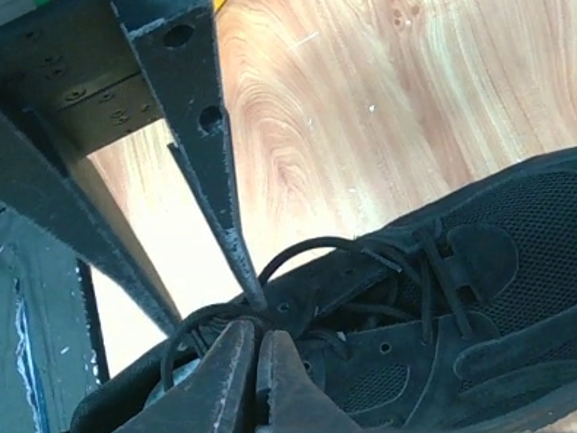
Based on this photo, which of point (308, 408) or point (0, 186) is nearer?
point (308, 408)

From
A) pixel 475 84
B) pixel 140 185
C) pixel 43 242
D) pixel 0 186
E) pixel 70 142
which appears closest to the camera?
pixel 0 186

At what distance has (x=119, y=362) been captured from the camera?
42.1cm

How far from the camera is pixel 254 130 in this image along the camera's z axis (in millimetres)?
402

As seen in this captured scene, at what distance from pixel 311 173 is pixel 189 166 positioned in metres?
0.19

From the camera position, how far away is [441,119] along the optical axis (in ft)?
1.10

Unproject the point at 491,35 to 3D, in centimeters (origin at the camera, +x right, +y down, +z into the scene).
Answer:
(10.4, -9.2, 33.0)

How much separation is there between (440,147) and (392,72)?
55mm

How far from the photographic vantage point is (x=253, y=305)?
0.23 m

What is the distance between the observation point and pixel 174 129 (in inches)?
6.80

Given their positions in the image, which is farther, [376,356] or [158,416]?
[376,356]

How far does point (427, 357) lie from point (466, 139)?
0.14 metres

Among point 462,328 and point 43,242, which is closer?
point 462,328

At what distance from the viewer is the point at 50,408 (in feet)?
1.47

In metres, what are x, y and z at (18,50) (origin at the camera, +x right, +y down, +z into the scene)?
(-0.062, -0.038, 0.147)

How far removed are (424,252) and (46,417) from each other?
13.17 inches

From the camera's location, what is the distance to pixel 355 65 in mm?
371

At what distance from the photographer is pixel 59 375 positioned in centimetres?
45.1

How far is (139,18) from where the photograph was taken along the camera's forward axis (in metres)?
0.14

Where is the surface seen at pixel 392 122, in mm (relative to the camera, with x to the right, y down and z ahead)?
(57, -51, 350)

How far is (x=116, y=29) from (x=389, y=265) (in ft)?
0.44

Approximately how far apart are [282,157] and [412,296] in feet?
0.55

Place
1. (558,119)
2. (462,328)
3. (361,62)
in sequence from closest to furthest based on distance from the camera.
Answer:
(462,328) < (558,119) < (361,62)
